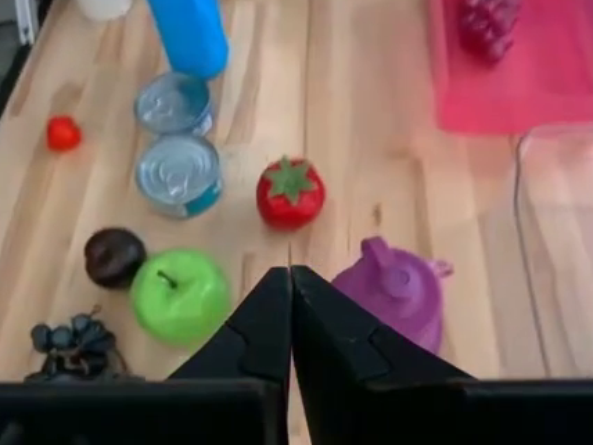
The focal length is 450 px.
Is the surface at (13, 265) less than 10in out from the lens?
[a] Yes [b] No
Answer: b
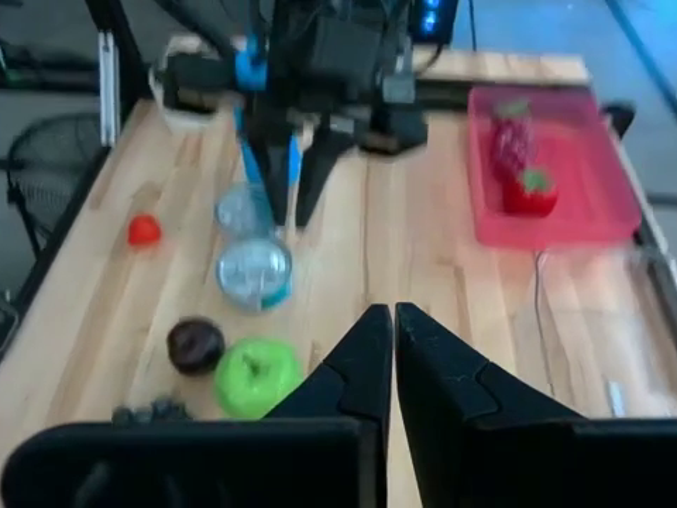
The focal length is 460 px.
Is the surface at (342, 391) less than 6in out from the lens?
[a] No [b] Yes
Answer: b
